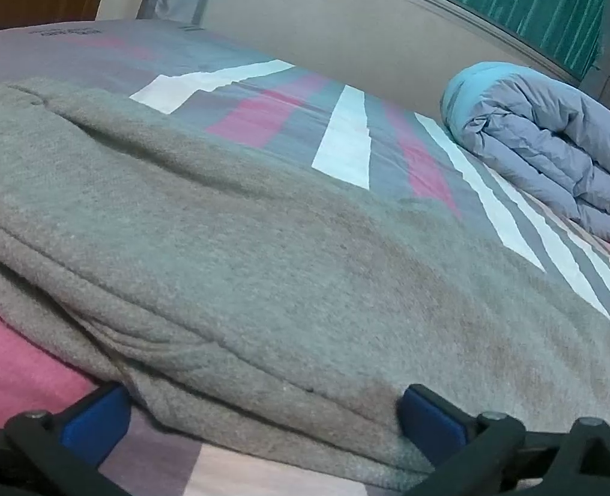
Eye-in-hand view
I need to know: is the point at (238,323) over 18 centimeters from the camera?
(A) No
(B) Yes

(A)

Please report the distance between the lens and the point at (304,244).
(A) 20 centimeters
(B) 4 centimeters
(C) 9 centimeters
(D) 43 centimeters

(A)

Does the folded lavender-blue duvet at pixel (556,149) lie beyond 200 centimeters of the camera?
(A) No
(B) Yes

(A)

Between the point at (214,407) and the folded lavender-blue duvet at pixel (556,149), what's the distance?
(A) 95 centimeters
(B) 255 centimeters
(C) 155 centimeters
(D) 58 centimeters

(A)

